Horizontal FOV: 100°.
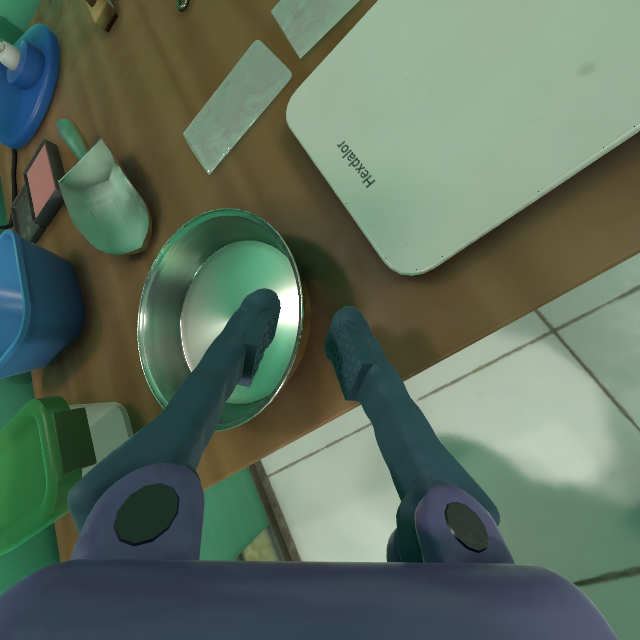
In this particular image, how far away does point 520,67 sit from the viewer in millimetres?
135

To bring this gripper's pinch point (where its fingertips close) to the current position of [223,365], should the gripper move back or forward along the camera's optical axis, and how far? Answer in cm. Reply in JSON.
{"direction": "back", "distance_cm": 5.1}

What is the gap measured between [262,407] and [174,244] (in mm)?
144

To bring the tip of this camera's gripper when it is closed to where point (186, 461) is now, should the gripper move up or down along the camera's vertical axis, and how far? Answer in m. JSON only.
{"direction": "down", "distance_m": 0.030}

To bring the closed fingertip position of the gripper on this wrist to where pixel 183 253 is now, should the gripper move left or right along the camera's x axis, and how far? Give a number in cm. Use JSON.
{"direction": "left", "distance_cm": 10.2}

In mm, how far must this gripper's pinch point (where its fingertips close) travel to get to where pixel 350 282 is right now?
62

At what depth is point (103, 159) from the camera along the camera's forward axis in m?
0.309

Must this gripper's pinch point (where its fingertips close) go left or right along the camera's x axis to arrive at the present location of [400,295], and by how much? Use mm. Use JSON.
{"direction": "right", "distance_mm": 59}

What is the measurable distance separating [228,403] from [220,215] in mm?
138

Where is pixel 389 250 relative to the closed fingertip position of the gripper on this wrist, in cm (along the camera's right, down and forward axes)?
(4.9, -4.2, 2.0)

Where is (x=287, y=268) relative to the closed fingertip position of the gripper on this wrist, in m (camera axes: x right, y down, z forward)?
(-0.015, -0.039, 0.056)

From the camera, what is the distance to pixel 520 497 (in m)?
0.400

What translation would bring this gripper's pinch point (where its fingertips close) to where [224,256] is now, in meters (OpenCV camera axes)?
(-0.070, -0.054, 0.084)

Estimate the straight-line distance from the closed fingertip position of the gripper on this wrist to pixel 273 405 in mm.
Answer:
94

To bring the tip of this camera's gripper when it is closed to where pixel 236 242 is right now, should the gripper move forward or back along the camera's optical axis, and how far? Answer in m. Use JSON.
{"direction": "forward", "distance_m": 0.079}

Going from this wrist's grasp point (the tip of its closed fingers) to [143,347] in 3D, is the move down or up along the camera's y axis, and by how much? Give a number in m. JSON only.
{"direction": "down", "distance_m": 0.020}

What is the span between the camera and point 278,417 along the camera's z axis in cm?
19.8

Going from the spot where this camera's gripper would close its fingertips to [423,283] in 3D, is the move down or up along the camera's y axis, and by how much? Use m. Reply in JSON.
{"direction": "up", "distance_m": 0.024}

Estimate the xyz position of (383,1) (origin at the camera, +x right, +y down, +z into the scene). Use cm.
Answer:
(4.1, -20.5, 17.1)

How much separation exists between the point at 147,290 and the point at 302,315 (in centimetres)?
14.6
